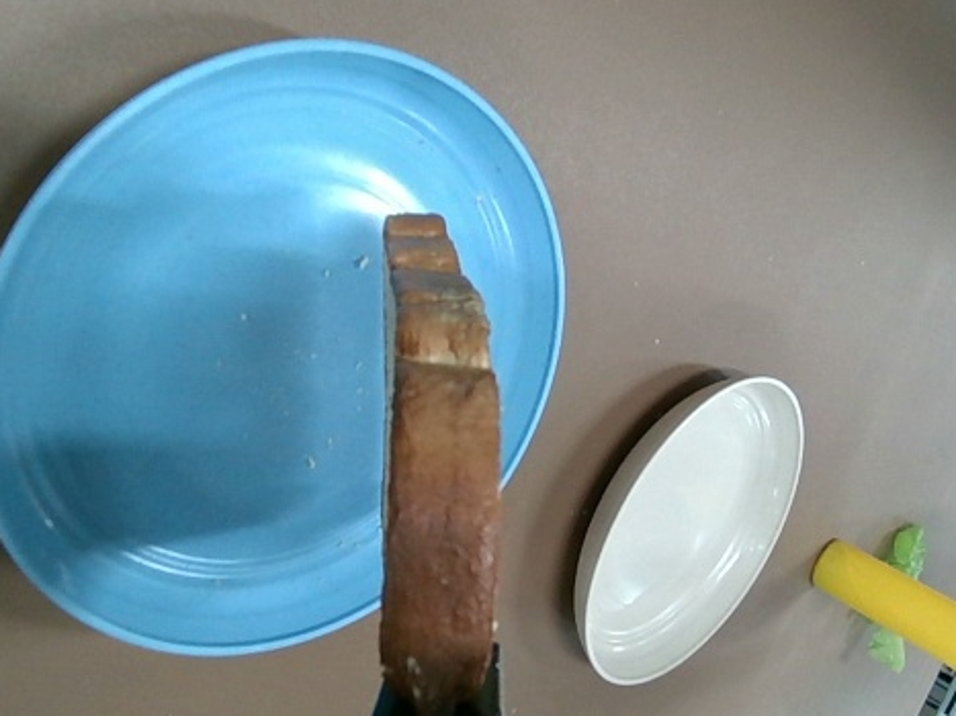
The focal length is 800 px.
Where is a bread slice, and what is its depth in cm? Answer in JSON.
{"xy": [443, 426], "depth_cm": 13.4}
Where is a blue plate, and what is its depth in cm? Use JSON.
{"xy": [175, 399], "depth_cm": 24.1}
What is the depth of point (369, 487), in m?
0.305
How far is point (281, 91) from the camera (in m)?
0.224
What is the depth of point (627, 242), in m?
0.372
